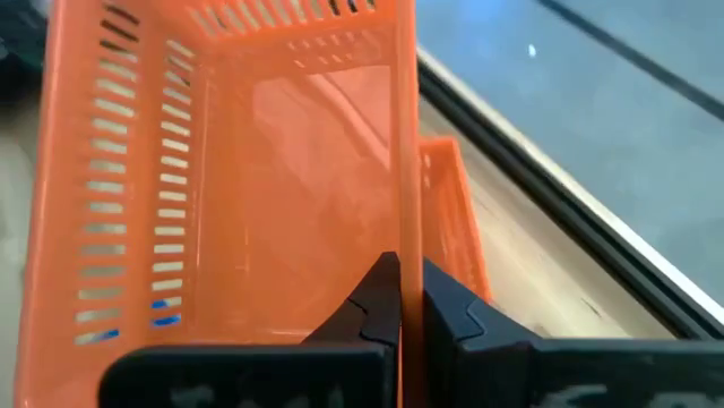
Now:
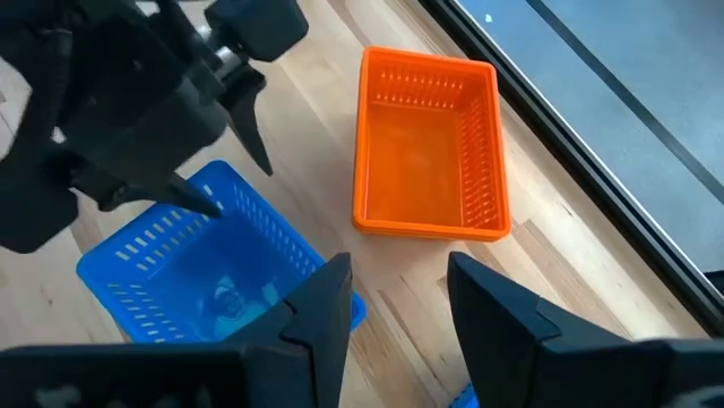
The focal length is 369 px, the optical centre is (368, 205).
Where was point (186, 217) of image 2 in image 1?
hidden
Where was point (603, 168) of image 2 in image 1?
[640, 249]
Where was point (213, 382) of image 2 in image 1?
on the gripper
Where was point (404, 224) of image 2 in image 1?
hidden
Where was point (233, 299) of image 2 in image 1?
out of view
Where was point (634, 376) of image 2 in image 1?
on the gripper
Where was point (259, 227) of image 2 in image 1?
hidden
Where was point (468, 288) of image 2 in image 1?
on the gripper
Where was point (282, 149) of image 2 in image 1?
hidden
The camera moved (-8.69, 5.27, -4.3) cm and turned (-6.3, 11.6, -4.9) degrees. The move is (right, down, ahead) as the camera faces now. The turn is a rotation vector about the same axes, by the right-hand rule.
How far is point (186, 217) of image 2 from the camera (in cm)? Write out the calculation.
Match in image 1: hidden, so can't triangulate
Depth by eye ≈ 27.3 cm
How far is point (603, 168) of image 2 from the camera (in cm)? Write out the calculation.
Match in image 1: (640, 249)
Lens distortion: small
Without the rotation = (640, 249) rotated by (6.3, -11.6, 4.9) degrees = (534, 223)
Disparity in x = 534 - 603 = -69 px
Pixels from centre = 534 - 368 = 166 px
Depth = (focal length * move right - pixels from centre * move ahead) / disparity = (369 * (-8.69) - 166 * (-4.3)) / (-69) = (-3206.61 - (-713.8)) / (-69) = -2492.81 / (-69) = 36.1 cm
